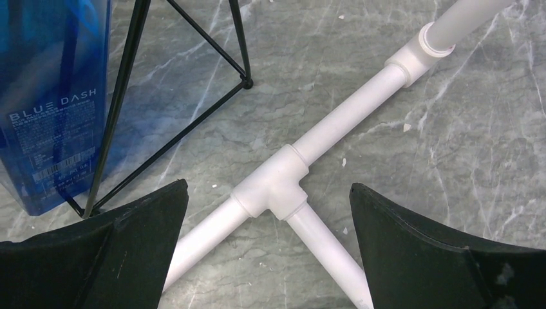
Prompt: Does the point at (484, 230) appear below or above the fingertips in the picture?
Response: Below

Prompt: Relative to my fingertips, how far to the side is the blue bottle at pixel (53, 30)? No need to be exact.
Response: Left: 9 centimetres

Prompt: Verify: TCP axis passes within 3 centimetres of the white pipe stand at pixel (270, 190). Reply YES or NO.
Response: NO

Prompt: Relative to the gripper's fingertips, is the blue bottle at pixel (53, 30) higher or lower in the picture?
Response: Higher

